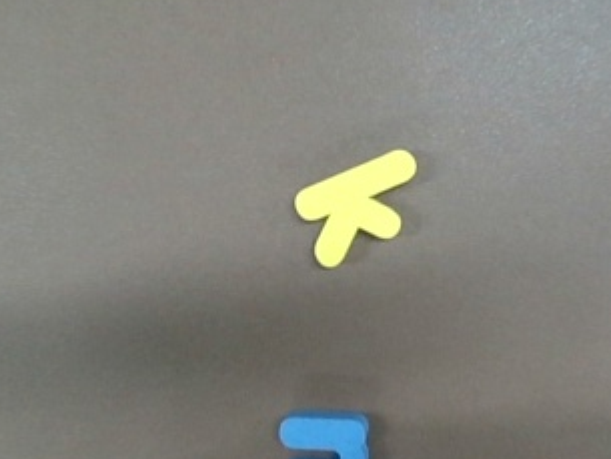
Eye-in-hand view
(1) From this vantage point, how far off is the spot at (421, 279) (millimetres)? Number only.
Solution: 210
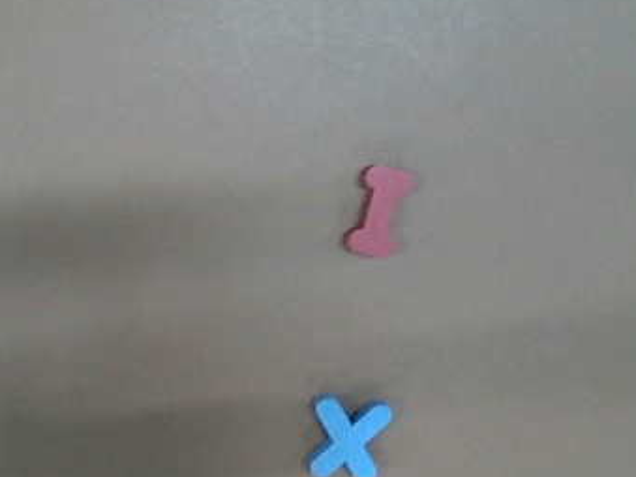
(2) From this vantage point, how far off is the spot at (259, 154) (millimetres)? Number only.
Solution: 257
